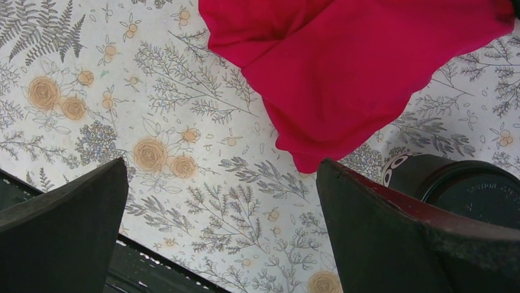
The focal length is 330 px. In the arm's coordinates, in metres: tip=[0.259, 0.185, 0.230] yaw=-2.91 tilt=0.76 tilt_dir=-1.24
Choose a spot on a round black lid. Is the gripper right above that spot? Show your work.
Round black lid: pixel (482, 195)
Where the gripper would land: (243, 114)
Error right in the image ≈ 0.185 m
Error up in the image ≈ -0.050 m
Image right, in the arm's axes = (cos(yaw), sin(yaw)) = (cos(-2.91), sin(-2.91)) = (-0.973, -0.230)
Image up, in the arm's axes = (-sin(yaw), cos(yaw)) = (0.230, -0.973)
Move = error right × image right + error up × image up = 0.185 × (-0.973, -0.230) + (-0.050) × (0.230, -0.973) = (-0.192, 0.006) m
Goal = tip + move = (0.259, 0.185) + (-0.192, 0.006) = (0.067, 0.191) m
Length of the move = √((-0.192)² + 0.006²) = 0.192 m
Lined up (within 0.02 m)? 0.192 ≥ 0.02, so no
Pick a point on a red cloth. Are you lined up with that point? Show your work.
Red cloth: pixel (337, 38)
Where the gripper would land: (243, 114)
Error right in the image ≈ 0.095 m
Error up in the image ≈ 0.078 m
Image right, in the arm's axes = (cos(yaw), sin(yaw)) = (cos(-2.91), sin(-2.91)) = (-0.973, -0.230)
Image up, in the arm's axes = (-sin(yaw), cos(yaw)) = (0.230, -0.973)
Move = error right × image right + error up × image up = 0.095 × (-0.973, -0.230) + 0.078 × (0.230, -0.973) = (-0.074, -0.098) m
Goal = tip + move = (0.259, 0.185) + (-0.074, -0.098) = (0.185, 0.087) m
Length of the move = √((-0.074)² + (-0.098)²) = 0.123 m
Lined up (within 0.02 m)? 0.123 ≥ 0.02, so no
